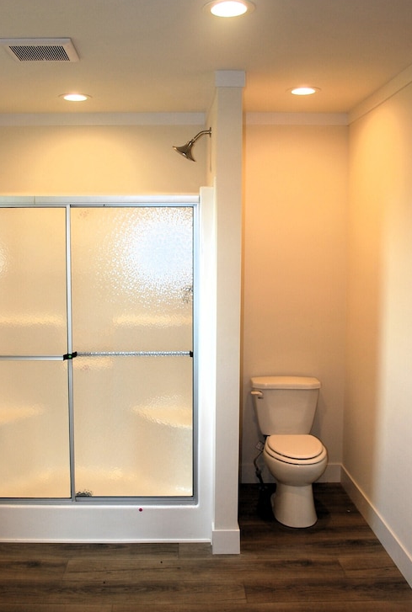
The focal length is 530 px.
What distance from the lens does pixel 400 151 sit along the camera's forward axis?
273 cm

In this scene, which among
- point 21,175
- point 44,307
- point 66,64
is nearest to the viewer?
point 66,64

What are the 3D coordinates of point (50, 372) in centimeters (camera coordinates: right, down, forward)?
(-87, 37, 295)

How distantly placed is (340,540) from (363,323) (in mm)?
1253

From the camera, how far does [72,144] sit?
3445 millimetres

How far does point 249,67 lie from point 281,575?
251 cm

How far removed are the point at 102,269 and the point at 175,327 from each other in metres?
0.51

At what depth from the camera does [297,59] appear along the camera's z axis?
97.0 inches

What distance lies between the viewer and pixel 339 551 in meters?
2.91

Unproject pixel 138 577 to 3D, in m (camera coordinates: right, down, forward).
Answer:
(-0.34, 1.35, 2.65)

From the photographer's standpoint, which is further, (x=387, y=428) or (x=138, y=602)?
(x=387, y=428)

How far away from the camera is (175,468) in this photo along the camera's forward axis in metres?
3.02

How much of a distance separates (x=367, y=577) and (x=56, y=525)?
1.66m

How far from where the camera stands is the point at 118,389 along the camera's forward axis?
298 cm

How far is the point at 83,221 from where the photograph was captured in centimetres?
288

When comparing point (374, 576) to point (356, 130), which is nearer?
point (374, 576)

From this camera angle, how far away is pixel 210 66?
8.34 feet

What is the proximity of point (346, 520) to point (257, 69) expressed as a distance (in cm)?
259

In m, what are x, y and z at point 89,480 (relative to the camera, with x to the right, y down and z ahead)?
(-0.66, 0.98, 3.00)

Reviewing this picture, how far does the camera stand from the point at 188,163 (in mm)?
3490

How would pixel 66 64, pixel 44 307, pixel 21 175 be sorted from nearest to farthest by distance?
pixel 66 64 < pixel 44 307 < pixel 21 175

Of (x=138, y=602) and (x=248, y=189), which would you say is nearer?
(x=138, y=602)

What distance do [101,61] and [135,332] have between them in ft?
4.55
